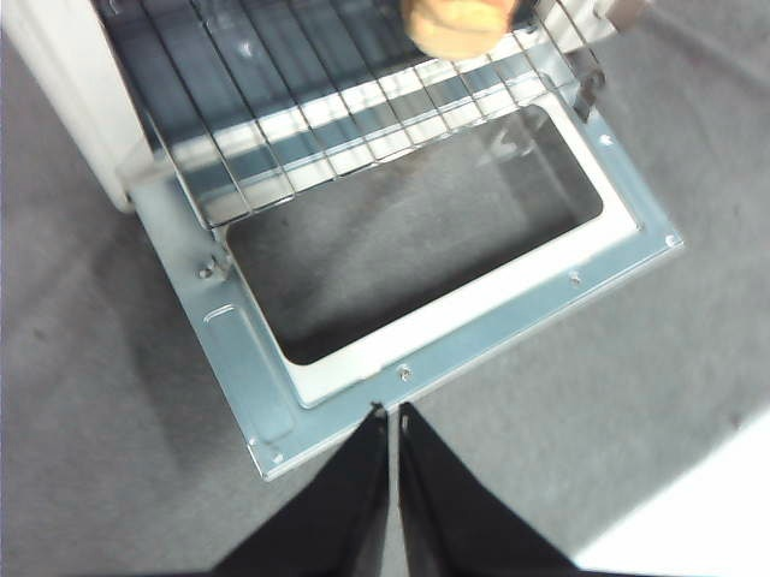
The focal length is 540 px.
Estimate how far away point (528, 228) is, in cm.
38.5
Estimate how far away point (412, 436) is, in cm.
10.1
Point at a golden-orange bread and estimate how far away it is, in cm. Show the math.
Pixel: (448, 29)
Edge pixels: (406, 30), (507, 30)
Size in pixels = 507 - 406 = 101 px
Physical size: about 6.0 cm
Depth = focal length * physical size / size in pixels = 540 * 6.0 / 101 = 32.1 cm
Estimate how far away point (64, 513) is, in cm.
27.7
